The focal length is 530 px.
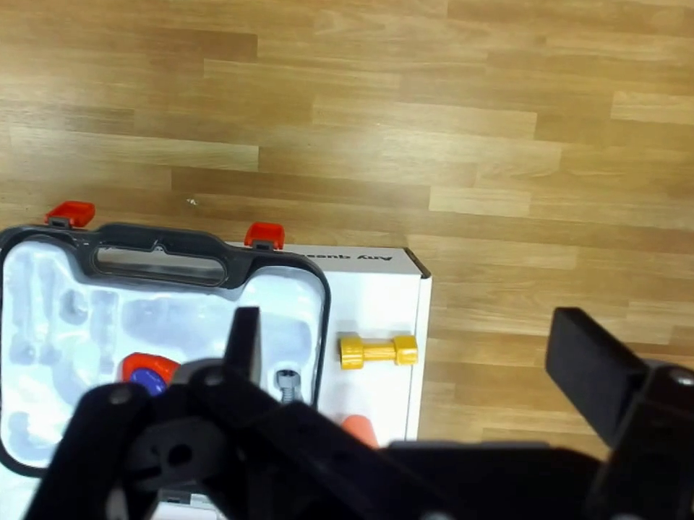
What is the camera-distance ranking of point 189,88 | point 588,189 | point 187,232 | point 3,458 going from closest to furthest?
point 187,232 → point 3,458 → point 189,88 → point 588,189

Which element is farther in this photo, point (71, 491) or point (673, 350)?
point (673, 350)

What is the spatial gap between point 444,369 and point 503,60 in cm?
33.9

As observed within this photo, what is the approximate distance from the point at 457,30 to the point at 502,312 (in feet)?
0.996

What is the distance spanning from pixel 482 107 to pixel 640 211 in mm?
206

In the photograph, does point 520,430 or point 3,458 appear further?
point 520,430

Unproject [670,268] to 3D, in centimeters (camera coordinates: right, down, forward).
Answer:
(35.4, 0.9, 61.1)

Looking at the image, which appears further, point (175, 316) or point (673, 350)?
point (673, 350)

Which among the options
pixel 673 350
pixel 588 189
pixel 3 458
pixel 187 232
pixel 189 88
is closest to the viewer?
pixel 187 232

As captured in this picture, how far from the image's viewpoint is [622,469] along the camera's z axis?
8.4 cm

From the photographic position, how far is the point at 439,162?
22.36 inches

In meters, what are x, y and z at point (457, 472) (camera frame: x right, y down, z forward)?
(0.019, 0.036, 0.092)

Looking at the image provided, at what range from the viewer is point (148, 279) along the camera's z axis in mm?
426

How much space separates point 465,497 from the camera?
8.6 centimetres

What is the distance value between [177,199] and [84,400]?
485 millimetres

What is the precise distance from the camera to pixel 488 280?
60.1cm

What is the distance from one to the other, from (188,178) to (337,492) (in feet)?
1.713

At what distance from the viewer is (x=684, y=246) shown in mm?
606

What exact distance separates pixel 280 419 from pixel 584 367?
0.294ft

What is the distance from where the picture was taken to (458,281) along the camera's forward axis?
0.598 meters

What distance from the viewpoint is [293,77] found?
54.0 cm

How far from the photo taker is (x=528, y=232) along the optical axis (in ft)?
1.938

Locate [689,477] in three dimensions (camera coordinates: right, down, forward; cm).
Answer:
(5.2, 3.4, 8.6)
